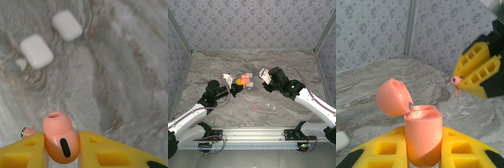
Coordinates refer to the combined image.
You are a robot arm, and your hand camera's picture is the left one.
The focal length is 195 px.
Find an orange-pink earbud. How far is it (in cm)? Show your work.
Position in the image: (61, 139)
Edges: (59, 111), (63, 163)
Size in the image = √((63 − 59)² + (163 − 111)²) = 52 px
Actual size ≈ 2.2 cm
Depth = focal length × actual size ÷ size in the image = 195 × 2.2 ÷ 52 = 8.3 cm
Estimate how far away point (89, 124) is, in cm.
33.4
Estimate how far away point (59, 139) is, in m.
0.082
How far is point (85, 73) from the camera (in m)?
0.365
